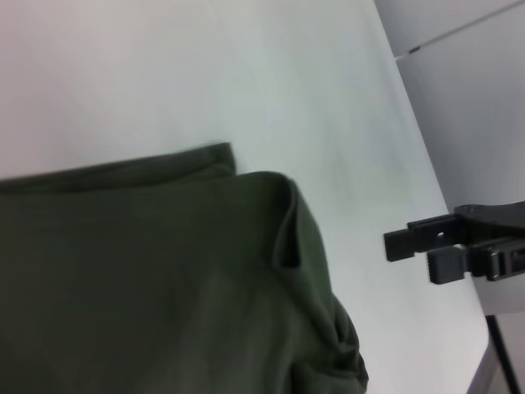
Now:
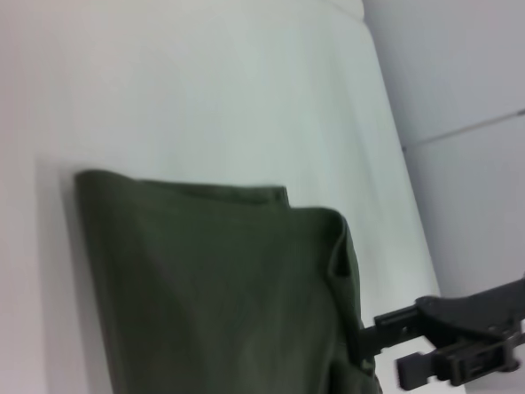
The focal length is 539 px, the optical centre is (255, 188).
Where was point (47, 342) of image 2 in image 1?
out of view
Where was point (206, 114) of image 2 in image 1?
[95, 70]
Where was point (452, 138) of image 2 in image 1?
[453, 39]
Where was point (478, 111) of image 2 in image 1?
[481, 1]
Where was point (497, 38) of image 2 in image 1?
out of view
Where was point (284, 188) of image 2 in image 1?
[227, 145]
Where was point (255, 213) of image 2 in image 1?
[180, 192]
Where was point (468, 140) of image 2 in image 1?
[472, 39]
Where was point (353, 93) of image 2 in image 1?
[323, 2]
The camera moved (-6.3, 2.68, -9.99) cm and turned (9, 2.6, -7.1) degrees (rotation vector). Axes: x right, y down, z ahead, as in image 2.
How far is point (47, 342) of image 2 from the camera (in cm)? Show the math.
In image 1: out of view, so can't triangulate
Depth ~ 26.4 cm
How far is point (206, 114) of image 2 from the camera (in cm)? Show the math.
In image 1: (95, 70)
Lens distortion: small
Without the rotation = (95, 70) rotated by (-9, -2.6, 7.1) degrees = (83, 135)
Disparity in x = 83 - 206 = -123 px
Pixels from centre = 83 - 255 = -172 px
Depth = (focal length * move right - pixels from centre * move ahead) / disparity = (539 * (-6.3) - (-172) * (-9.99)) / (-123) = (-3395.7 - 1718.28) / (-123) = -5113.98 / (-123) = 41.6 cm
